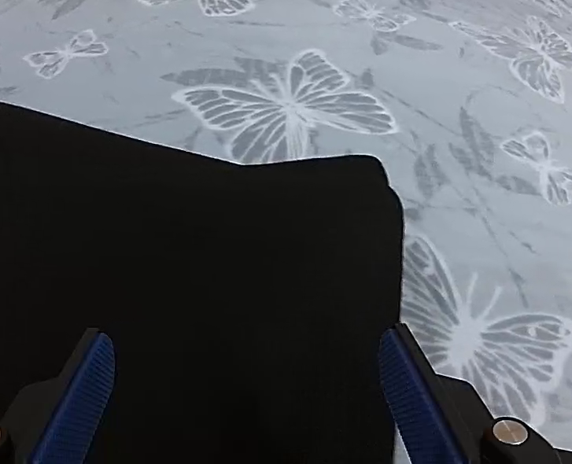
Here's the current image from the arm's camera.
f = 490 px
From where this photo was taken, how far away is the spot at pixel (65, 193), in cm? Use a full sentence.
Seen from the camera, the spot at pixel (65, 193) lies at a depth of 22.1 centimeters.
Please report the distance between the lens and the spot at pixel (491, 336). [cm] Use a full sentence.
The depth of the spot at pixel (491, 336) is 20.8 centimeters.
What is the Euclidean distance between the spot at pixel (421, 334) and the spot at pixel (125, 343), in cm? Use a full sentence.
Going straight from the spot at pixel (421, 334) to the spot at pixel (125, 343) covers 12.5 centimeters.
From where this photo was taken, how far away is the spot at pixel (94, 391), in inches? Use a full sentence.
From where the picture was taken, the spot at pixel (94, 391) is about 3.9 inches away.
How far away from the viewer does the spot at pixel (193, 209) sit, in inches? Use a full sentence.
The camera sees the spot at pixel (193, 209) at a depth of 8.7 inches.
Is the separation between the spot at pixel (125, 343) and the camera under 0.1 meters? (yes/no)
no
